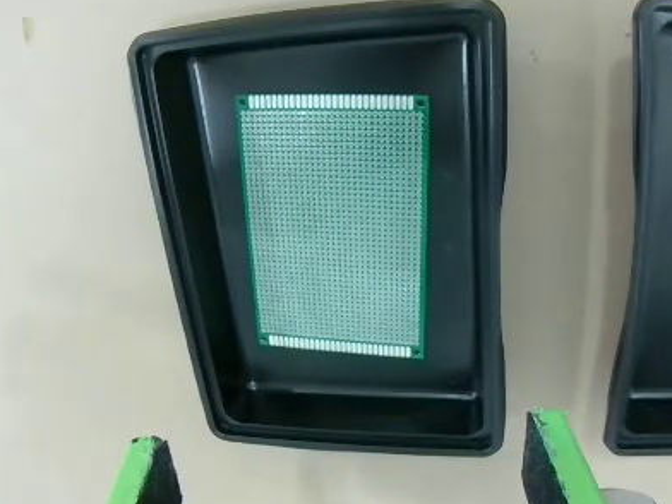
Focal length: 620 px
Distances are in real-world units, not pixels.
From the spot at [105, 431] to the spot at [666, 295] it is 31.8 centimeters.
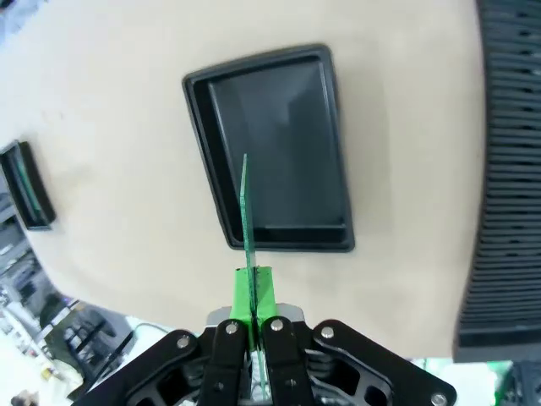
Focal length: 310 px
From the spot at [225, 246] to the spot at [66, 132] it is 30.2 centimeters.
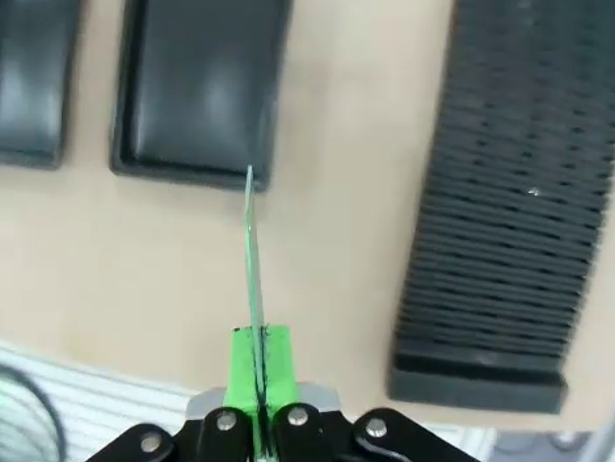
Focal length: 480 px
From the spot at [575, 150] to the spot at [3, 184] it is 53.8 centimeters.
